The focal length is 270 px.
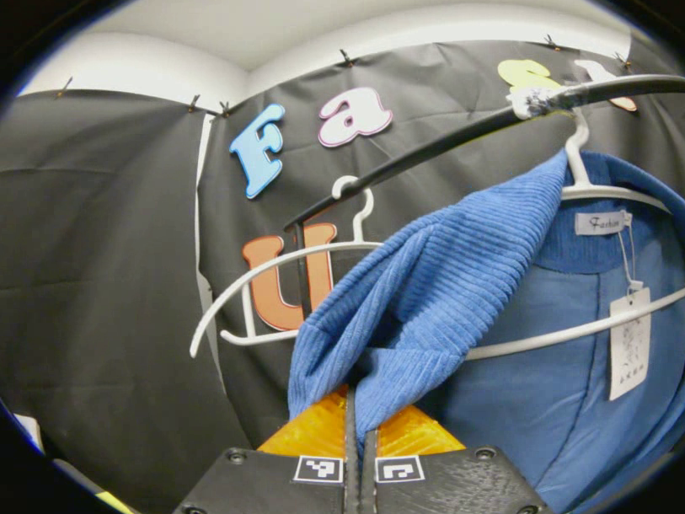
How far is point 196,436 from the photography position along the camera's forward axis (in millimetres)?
533

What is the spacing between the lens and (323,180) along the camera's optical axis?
0.649 m

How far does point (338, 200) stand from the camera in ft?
1.026

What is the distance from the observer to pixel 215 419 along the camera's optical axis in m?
0.598

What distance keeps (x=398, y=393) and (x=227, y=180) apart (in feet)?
2.792

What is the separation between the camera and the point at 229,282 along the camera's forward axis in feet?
2.397

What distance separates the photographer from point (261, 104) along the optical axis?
768 mm

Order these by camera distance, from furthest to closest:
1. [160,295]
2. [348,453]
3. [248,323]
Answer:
[160,295] → [248,323] → [348,453]

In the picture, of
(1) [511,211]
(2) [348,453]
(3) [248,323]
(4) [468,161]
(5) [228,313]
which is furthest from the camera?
(5) [228,313]

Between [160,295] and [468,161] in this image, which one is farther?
[160,295]

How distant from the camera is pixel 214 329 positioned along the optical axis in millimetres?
754

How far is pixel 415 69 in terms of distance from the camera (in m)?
0.568

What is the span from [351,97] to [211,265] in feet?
2.272

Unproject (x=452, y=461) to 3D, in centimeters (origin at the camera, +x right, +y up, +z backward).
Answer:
(3.1, -6.9, -5.2)

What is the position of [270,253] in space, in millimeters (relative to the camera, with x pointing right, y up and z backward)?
(-190, 12, -687)

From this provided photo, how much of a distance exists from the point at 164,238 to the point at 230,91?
134.5cm

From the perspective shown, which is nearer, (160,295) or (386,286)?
(386,286)

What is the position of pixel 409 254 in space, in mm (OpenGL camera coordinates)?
(30, 1, -117)

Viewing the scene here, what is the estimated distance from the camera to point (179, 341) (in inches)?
24.20

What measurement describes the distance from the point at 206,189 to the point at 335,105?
504mm

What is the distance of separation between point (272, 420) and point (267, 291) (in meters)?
0.460

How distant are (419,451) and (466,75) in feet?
2.727
